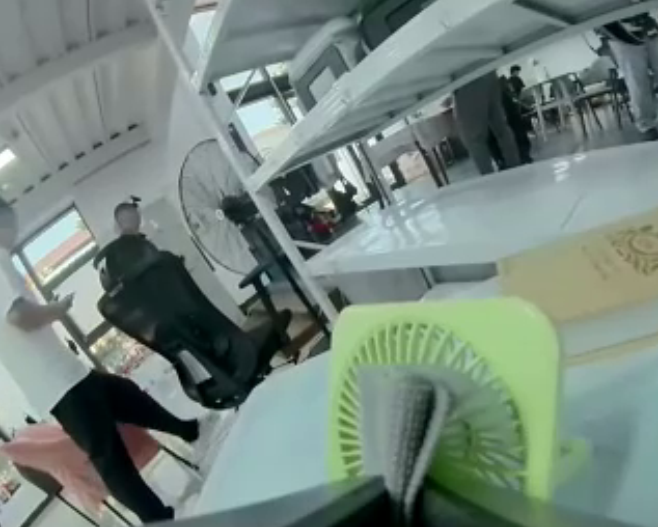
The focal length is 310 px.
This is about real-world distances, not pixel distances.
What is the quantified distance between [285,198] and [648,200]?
4323 millimetres

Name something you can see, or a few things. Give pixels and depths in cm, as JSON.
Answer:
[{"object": "cloth", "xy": [401, 413], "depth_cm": 8.9}, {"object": "fan", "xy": [499, 382], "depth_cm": 9.3}]

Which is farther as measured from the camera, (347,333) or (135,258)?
(135,258)

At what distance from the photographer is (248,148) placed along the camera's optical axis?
444.2cm

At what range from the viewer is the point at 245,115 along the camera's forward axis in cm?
465.7

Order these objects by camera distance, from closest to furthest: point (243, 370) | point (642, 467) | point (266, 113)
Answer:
point (642, 467)
point (243, 370)
point (266, 113)

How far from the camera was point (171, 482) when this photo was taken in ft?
6.19

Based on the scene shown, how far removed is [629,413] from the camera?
12.0 centimetres

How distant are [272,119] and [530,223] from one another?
5.00 metres

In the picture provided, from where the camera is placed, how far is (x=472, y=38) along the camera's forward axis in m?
0.60

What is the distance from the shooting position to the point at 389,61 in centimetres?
49.1

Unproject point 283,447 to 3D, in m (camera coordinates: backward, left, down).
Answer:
(-0.302, 0.056, 0.193)

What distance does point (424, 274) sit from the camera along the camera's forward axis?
158.6 cm

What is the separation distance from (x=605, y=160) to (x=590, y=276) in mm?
666

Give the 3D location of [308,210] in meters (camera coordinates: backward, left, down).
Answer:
(-4.587, 0.304, -0.761)

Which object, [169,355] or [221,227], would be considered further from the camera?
[221,227]

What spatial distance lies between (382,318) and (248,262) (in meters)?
4.09

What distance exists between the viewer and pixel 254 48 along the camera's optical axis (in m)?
1.03
